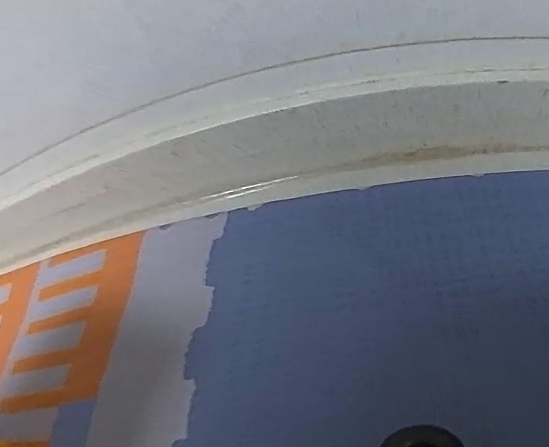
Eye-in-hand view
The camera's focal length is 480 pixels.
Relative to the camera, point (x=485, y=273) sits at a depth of 17.1 centimetres.
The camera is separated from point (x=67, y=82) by 25.6 centimetres.
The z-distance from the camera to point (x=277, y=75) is 24.4 centimetres.
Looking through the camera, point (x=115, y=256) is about 25.8 centimetres away.
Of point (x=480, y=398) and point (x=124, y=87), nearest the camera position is point (x=480, y=398).
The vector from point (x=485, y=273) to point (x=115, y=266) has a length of 18.8 centimetres.
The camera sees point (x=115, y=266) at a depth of 25.2 centimetres.
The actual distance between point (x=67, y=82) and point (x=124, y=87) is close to 3.8 centimetres.
